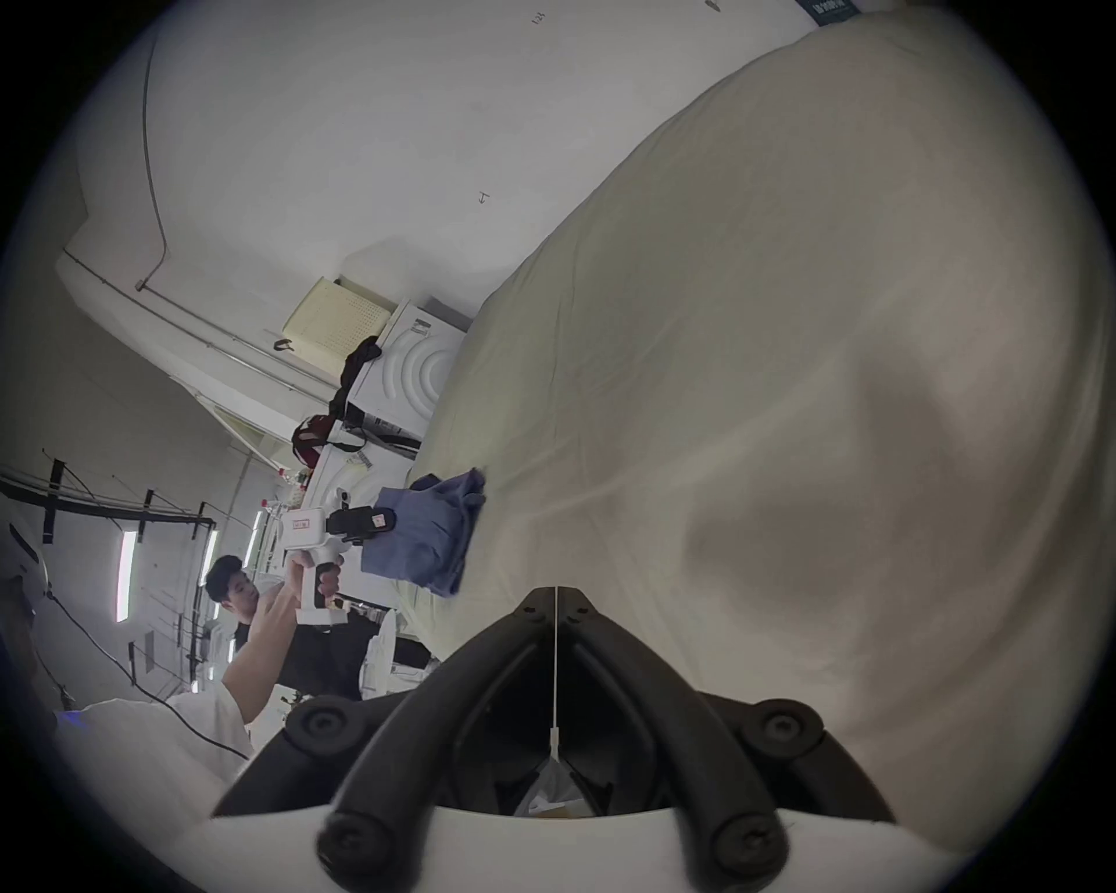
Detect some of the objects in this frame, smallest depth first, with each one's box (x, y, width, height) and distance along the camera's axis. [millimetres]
- blue cloth: [360, 468, 125, 128], 416 mm
- dark red bag: [292, 414, 72, 56], 968 mm
- white washing machine: [302, 422, 110, 186], 1057 mm
- black cloth: [328, 335, 54, 84], 1152 mm
- white washing machine: [348, 303, 117, 137], 1212 mm

